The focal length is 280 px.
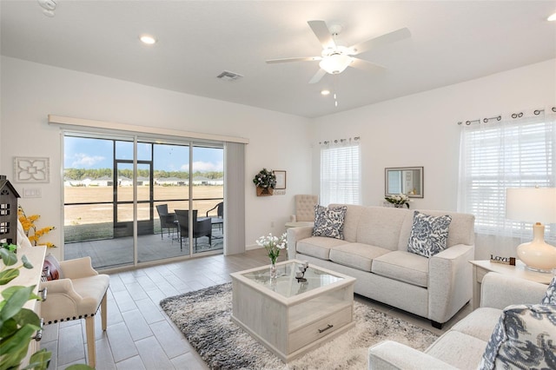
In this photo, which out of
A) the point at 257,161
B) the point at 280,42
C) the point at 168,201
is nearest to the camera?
the point at 280,42

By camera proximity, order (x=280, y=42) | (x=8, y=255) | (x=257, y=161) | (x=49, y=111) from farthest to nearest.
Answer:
(x=257, y=161)
(x=49, y=111)
(x=280, y=42)
(x=8, y=255)

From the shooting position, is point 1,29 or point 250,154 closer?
point 1,29

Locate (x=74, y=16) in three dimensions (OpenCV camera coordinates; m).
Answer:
(-1.82, -1.51, 2.47)

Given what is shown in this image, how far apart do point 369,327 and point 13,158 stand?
4.41 m

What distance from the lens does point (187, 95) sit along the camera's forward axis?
4672 millimetres

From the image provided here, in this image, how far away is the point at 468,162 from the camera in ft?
13.3

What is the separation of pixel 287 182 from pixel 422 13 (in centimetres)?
403

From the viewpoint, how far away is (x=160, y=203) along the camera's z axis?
457 cm

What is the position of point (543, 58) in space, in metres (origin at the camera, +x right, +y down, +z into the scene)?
(3.22, -1.53, 3.36)

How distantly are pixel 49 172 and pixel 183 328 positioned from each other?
9.14 feet

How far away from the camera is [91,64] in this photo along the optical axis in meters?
3.49

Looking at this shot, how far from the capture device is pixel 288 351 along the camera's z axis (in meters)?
2.04

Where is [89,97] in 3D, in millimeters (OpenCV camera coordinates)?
(-2587, -1201, 3812)

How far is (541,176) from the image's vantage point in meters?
3.43

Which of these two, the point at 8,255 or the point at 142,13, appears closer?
the point at 8,255

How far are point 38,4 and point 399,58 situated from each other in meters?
3.59

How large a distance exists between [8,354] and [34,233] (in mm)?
3973

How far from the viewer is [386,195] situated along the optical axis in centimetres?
505

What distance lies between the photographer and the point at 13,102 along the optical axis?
335 cm

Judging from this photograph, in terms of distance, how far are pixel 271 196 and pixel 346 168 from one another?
1.66 metres

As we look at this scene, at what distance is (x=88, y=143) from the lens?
3961mm

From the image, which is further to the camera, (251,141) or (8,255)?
(251,141)
